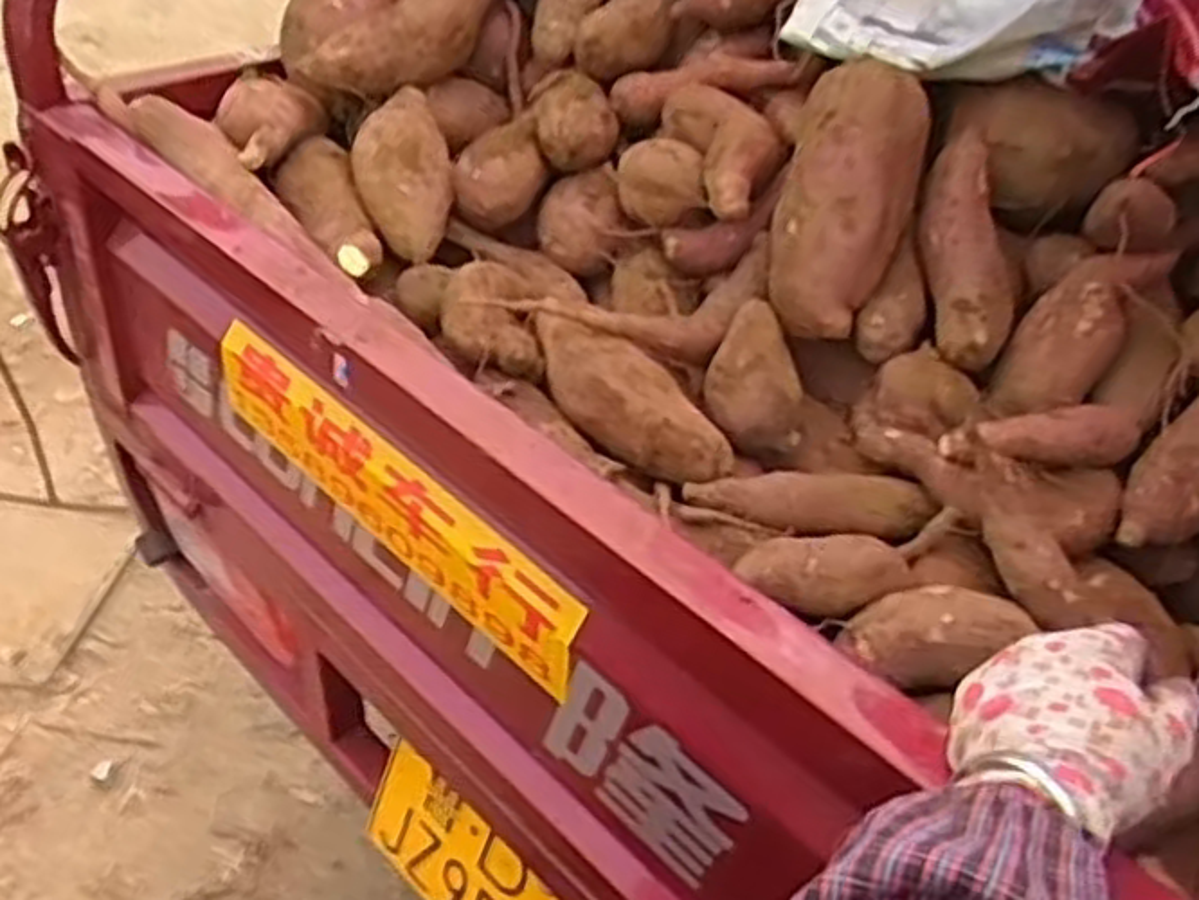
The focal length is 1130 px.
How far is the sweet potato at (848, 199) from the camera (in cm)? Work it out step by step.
Opposite edges: (882, 62), (809, 339)
Real span ≈ 20.7 cm
Span in the image = √((882 - 809)² + (339 - 62)²) = 286 px
Distance = focal length · real span / span in the image = 1130 · 20.7 / 286 = 81.8 cm
